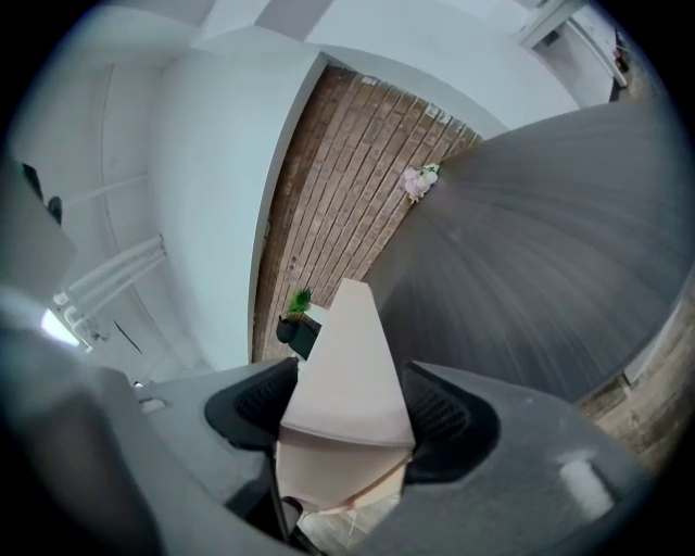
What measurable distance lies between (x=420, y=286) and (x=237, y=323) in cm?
183.1

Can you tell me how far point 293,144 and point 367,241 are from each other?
65.5 centimetres

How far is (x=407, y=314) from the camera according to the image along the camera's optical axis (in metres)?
0.28

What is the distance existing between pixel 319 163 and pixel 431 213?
2.064ft

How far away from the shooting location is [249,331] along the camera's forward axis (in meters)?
1.57

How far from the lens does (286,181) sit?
808mm

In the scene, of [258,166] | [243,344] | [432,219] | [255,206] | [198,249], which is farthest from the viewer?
[243,344]

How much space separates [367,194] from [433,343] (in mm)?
757

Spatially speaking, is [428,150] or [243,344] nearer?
[428,150]

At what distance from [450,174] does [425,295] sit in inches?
16.67

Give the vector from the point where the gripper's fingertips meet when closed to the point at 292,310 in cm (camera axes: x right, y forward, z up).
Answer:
(-24.9, 63.6, -9.3)

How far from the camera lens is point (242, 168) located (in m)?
0.69

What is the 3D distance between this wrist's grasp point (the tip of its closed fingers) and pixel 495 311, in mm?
143

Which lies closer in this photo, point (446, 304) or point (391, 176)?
point (446, 304)

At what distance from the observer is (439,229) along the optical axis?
319 mm

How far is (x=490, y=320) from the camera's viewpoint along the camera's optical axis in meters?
0.12

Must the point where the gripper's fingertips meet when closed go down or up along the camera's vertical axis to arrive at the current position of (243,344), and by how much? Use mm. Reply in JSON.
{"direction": "down", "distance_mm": 761}

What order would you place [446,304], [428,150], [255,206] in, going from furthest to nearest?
[255,206]
[428,150]
[446,304]

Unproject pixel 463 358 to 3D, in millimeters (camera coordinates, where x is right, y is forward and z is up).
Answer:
(108, 126, -75)

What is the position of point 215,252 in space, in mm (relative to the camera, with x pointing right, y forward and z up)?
(-1007, 1055, 202)

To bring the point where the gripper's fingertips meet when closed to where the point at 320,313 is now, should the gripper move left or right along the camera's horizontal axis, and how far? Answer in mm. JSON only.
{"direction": "left", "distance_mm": 118}

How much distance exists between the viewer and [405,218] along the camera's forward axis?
0.70m

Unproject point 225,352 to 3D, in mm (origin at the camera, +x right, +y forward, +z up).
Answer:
(-1987, 2192, -1201)

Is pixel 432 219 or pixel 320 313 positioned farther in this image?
pixel 320 313

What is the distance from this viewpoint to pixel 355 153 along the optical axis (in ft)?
2.18

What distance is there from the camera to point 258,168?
67.3 cm

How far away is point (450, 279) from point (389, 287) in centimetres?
24.6
